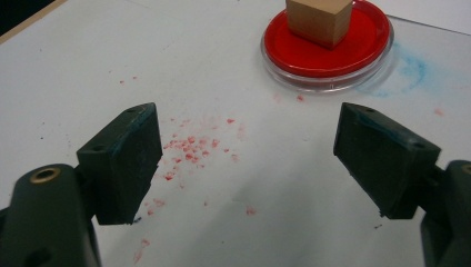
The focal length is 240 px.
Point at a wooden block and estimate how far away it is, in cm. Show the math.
Pixel: (318, 17)
Opposite edges: (288, 24), (348, 24)
Size in pixels = 348 - 288 = 60 px
Physical size ~ 3.6 cm
Distance from the camera = focal length * physical size / size in pixels = 240 * 3.6 / 60 = 14.4 cm
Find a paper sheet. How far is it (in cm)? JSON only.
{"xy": [437, 13], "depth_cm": 15.8}
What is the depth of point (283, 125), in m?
0.14
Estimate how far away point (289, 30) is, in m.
0.16
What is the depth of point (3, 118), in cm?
21.2
